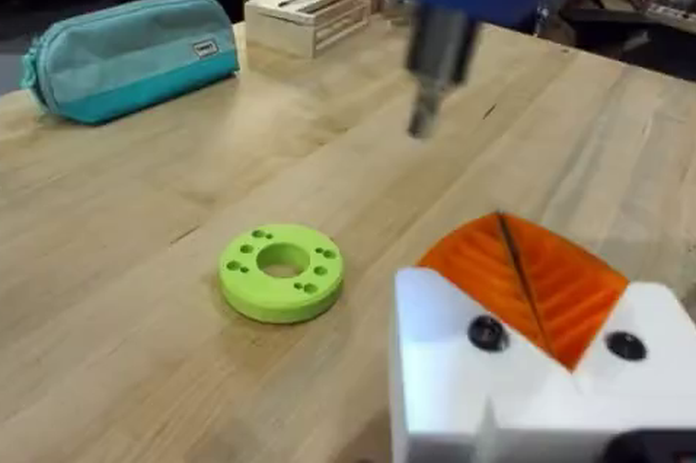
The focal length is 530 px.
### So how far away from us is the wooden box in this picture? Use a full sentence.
From where the picture was taken, the wooden box is about 68.3 centimeters away.

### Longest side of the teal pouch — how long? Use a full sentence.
Judging from the image, the teal pouch is about 22.1 centimeters long.

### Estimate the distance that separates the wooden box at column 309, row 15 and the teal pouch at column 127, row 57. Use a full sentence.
Between the wooden box and the teal pouch, the distance is 24.3 centimeters.

